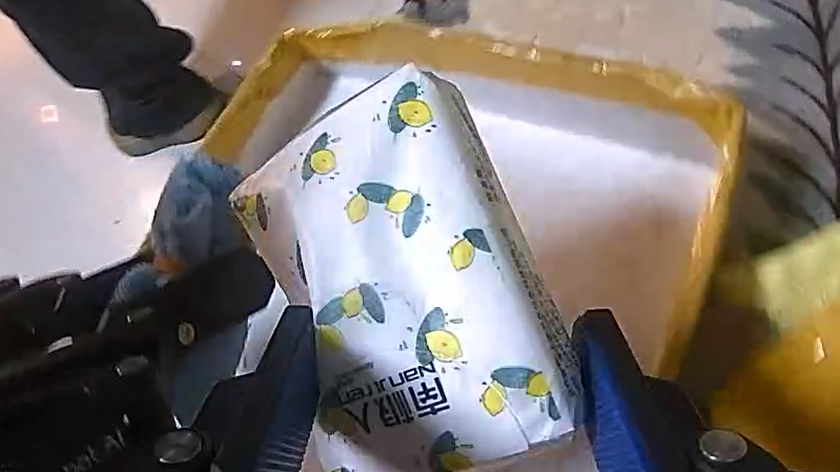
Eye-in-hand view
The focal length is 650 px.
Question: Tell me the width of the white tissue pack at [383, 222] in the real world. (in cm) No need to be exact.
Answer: ~4 centimetres.

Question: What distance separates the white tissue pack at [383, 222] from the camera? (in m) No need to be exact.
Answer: ~0.11 metres.

